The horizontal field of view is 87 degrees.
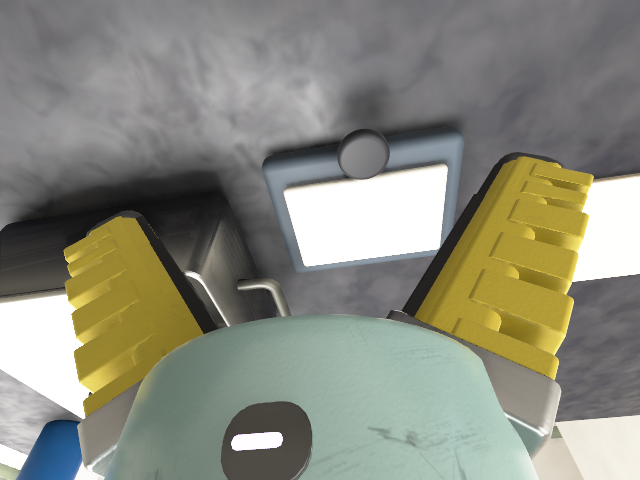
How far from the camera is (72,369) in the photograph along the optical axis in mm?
294

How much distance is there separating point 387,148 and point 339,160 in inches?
1.30

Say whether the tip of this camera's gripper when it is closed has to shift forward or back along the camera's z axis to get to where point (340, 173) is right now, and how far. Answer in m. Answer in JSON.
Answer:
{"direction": "forward", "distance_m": 0.150}

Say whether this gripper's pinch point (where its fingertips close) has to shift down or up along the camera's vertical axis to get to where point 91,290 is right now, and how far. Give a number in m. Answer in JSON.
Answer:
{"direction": "down", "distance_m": 0.020}

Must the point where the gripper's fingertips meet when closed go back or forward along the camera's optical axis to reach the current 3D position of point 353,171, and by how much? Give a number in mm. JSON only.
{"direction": "forward", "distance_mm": 117}

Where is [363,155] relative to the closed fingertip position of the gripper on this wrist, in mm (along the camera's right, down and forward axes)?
(30, -50, 109)

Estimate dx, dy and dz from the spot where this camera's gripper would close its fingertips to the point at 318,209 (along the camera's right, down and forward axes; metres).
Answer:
(0.000, -0.018, 0.162)

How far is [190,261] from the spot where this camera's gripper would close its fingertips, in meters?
0.147

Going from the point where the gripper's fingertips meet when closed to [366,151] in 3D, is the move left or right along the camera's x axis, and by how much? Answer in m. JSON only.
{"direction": "right", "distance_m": 0.032}

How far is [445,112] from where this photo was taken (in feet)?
0.853

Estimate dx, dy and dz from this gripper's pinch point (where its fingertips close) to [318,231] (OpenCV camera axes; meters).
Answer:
(0.000, 0.000, 0.178)

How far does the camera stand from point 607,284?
404 mm

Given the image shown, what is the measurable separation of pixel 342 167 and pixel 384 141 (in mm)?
33

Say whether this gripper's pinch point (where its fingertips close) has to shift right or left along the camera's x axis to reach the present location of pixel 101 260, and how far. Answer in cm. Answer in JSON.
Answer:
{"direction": "left", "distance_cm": 6.0}

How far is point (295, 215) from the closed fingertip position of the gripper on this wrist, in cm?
16.8

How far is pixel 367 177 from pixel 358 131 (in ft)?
0.109

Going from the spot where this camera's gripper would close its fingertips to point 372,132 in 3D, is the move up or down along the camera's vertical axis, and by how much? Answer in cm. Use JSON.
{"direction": "up", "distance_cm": 6.3}

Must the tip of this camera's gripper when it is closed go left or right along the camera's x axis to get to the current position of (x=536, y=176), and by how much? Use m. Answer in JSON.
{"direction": "right", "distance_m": 0.058}

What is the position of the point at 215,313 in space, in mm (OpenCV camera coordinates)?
(-129, 91, 417)

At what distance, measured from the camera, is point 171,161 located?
11.10 inches
